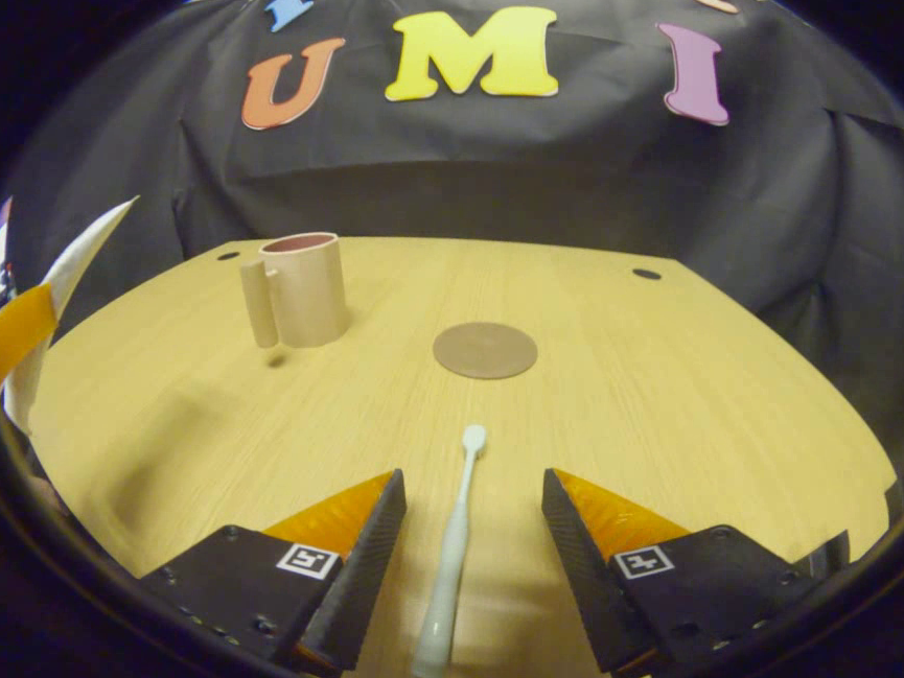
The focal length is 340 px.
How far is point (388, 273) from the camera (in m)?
0.478
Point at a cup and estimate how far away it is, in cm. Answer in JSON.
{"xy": [303, 288], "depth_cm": 25.0}
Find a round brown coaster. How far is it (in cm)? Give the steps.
Position in the image: (485, 350)
Edges: (433, 350), (537, 350)
Span in pixels = 537 - 433 = 104 px
Real span: about 9.4 cm
Depth = focal length * real span / span in pixels = 340 * 9.4 / 104 = 30.7 cm
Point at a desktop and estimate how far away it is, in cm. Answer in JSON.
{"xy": [643, 414], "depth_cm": 22.6}
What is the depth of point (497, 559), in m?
0.126
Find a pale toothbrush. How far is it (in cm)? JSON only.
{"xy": [455, 538], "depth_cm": 13.0}
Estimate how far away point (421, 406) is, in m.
0.227
